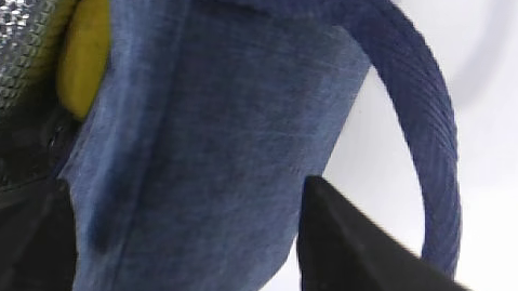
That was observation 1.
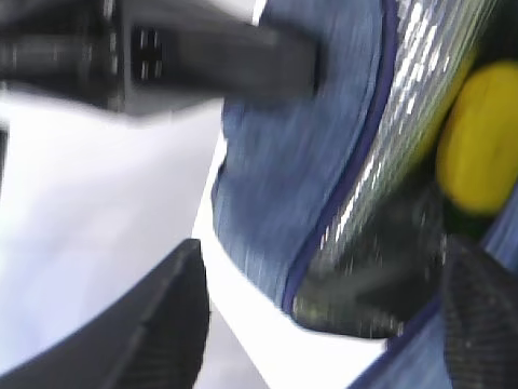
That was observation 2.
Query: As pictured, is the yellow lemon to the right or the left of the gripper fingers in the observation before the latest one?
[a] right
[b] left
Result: b
